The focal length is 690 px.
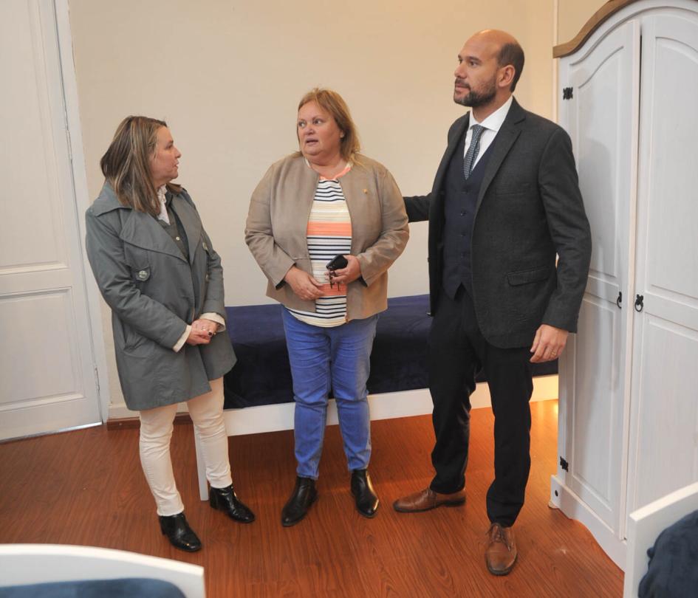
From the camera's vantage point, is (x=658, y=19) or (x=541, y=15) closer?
(x=658, y=19)

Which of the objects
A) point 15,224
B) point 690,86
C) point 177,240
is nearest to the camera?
point 690,86

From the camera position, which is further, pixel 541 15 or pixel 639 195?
pixel 541 15

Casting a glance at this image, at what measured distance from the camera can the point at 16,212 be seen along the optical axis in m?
3.40

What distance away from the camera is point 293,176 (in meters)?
2.46

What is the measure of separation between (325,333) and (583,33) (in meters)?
1.33

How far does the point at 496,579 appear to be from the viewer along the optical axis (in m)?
2.24

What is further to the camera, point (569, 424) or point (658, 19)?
point (569, 424)

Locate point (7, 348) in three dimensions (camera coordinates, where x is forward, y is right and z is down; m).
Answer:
(3.48, -1.72, 0.25)

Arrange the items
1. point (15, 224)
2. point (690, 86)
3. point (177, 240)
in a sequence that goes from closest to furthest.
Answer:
point (690, 86) → point (177, 240) → point (15, 224)

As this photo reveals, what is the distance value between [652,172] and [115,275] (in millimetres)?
1647

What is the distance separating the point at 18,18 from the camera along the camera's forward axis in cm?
326

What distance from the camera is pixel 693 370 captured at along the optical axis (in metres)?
1.87

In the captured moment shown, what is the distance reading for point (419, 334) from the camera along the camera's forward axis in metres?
2.93

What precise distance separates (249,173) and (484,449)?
1868 millimetres

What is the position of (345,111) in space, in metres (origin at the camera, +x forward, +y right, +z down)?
(2.42, -0.01, -0.65)

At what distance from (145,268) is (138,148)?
0.39m

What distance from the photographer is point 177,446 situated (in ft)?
11.2

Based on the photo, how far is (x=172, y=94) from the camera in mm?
3521

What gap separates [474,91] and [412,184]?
72.0 inches

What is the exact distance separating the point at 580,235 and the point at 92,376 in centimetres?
268

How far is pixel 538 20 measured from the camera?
3881 millimetres

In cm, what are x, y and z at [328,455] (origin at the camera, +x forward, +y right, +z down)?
(321, -10, 72)
